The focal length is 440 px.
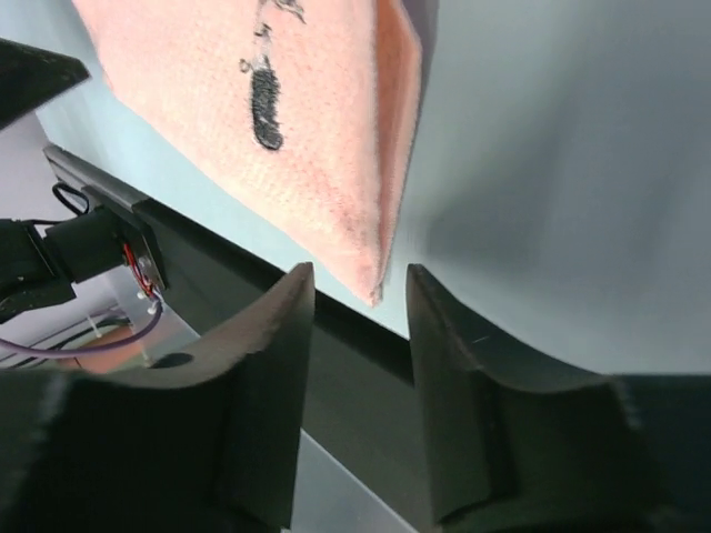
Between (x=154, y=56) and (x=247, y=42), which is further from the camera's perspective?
(x=154, y=56)

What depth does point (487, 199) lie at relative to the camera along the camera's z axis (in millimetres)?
143

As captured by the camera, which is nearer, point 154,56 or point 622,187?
point 622,187

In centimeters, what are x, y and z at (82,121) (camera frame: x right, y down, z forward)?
(-29.6, -15.7, 45.9)

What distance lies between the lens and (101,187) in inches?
17.61

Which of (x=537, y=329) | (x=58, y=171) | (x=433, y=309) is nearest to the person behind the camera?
(x=433, y=309)

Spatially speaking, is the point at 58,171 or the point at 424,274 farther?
the point at 58,171

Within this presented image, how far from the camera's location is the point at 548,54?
0.367ft

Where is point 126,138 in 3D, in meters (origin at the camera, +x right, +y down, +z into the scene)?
(-0.206, -0.115, 0.382)

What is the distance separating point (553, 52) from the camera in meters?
0.111

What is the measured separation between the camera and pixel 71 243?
1.391 ft

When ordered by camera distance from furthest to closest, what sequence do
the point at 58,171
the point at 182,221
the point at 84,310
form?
the point at 84,310
the point at 58,171
the point at 182,221

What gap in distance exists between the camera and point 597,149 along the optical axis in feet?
0.368

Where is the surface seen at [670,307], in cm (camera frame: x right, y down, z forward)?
(8.7, 1.2, 11.3)

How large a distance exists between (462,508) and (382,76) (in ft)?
0.426

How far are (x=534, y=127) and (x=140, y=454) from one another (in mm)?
124

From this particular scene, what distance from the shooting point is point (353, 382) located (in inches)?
9.53

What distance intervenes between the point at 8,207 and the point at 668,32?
2.661ft

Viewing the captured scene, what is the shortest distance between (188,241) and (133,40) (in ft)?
0.483

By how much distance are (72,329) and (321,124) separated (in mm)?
754

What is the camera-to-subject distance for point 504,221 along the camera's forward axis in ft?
0.463

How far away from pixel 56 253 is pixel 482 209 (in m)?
0.435

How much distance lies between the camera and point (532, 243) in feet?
0.449
